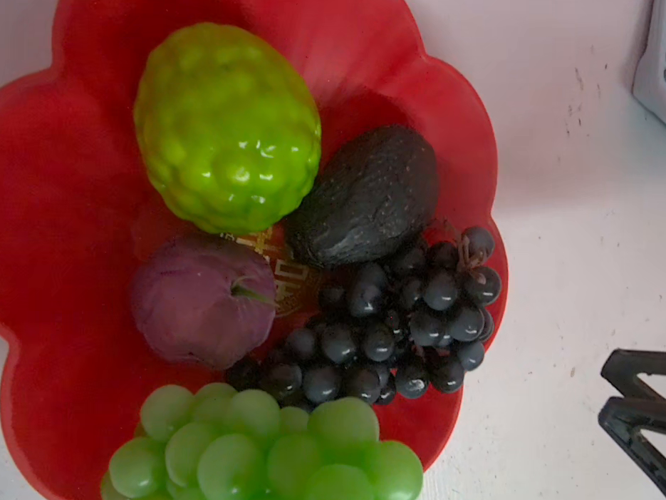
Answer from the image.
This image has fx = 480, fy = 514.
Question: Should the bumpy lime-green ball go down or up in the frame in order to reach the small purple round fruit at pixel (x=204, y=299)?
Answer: down

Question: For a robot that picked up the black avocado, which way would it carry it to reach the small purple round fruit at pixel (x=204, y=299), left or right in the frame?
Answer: left

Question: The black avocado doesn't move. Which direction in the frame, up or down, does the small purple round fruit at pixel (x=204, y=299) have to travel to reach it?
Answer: up

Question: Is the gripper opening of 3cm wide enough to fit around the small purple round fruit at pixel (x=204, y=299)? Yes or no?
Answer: no

